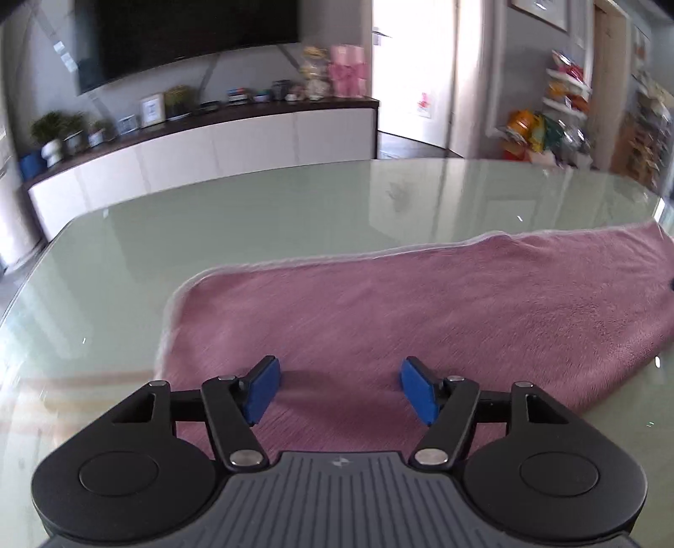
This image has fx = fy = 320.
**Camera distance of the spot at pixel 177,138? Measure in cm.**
Maybe 118.4cm.

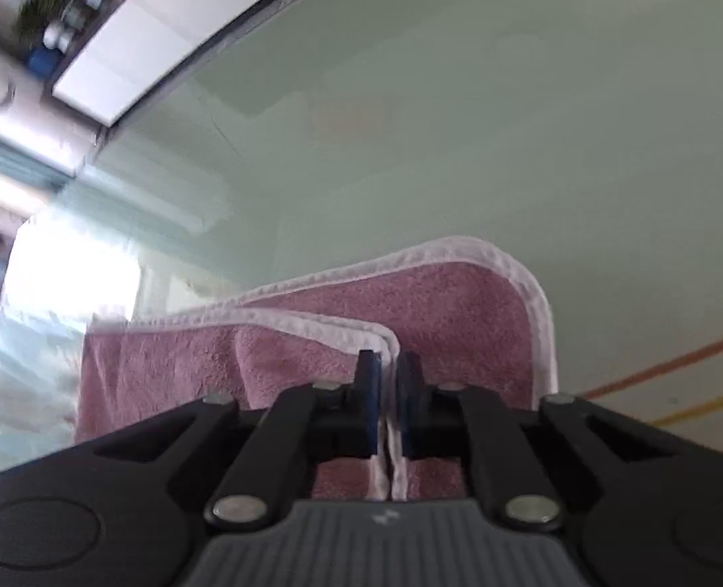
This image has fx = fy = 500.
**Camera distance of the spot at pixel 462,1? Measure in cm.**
Maybe 23.0cm.

